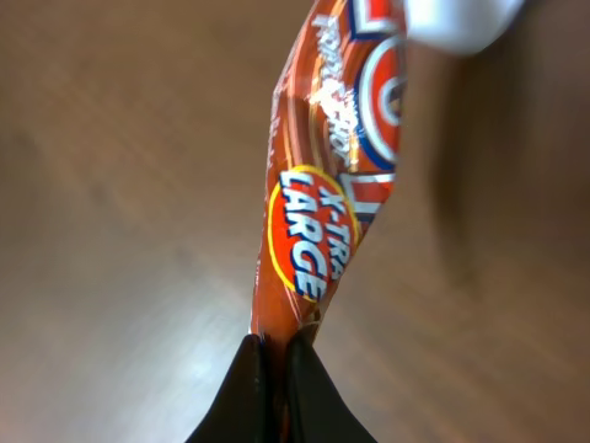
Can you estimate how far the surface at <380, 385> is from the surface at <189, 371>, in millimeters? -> 119 mm
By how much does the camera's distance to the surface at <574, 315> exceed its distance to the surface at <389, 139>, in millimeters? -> 134 mm
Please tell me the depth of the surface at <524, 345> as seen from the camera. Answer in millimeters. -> 217 mm
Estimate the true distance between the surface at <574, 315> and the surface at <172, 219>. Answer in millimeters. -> 236 mm
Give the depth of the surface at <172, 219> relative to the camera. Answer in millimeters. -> 263 mm
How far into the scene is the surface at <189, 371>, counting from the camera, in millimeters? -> 253 mm
